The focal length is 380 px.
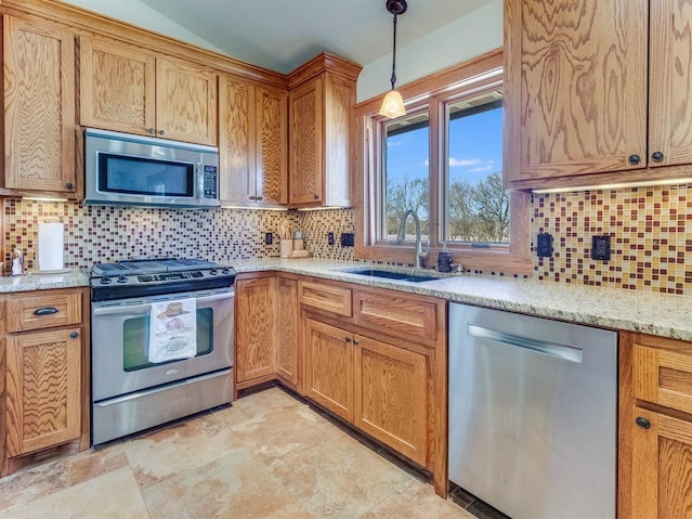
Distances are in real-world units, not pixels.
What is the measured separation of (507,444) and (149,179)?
2.46m

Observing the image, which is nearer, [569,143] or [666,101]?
[666,101]

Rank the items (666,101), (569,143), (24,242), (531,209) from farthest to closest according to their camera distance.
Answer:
(24,242) > (531,209) > (569,143) > (666,101)

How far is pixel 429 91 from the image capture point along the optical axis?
240cm

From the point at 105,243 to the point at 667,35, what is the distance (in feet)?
10.2

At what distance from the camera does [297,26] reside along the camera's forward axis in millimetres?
2620

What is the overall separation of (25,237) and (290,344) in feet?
5.81

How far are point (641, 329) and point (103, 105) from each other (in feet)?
9.43

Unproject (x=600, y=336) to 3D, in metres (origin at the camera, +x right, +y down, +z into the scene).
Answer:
(0.80, 0.24, 1.20)

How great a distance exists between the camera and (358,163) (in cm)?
293

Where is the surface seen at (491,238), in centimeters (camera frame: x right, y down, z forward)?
(88, -12, 228)

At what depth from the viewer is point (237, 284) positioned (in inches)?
102

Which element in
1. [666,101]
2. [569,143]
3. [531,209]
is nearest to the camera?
[666,101]

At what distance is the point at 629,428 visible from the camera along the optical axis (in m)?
1.15

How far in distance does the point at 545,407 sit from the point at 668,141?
40.0 inches

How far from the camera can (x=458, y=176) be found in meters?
2.42

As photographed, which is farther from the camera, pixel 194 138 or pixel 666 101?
pixel 194 138

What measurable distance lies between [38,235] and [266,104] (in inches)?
70.8

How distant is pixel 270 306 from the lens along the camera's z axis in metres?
2.76

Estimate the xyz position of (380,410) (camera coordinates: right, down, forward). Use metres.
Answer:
(0.18, 0.78, 1.96)

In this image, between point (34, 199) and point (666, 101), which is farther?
point (34, 199)

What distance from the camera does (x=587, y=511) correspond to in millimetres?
1240

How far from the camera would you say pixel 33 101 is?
2.11m
